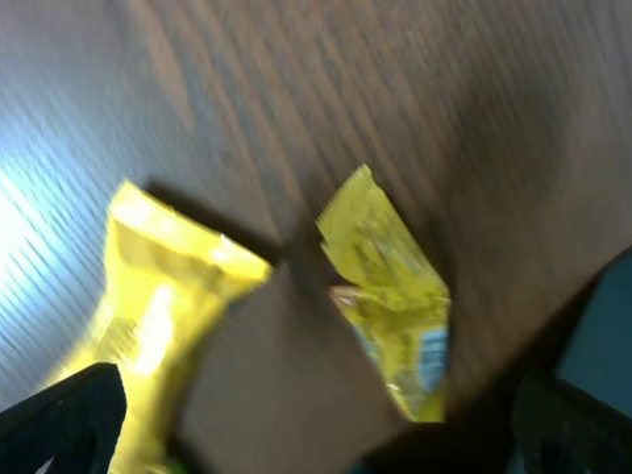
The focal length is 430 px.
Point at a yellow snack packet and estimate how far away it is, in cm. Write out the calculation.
Position in the image: (394, 304)
Edges: (352, 323), (435, 273)
Size in the image = √((435 - 352)² + (323 - 273)²) = 97 px
Real size ≈ 4.2 cm
Distance = focal length × real size / size in the image = 430 × 4.2 / 97 = 18.6 cm
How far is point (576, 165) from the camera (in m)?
0.218
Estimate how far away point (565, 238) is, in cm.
22.4
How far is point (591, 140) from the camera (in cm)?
21.8
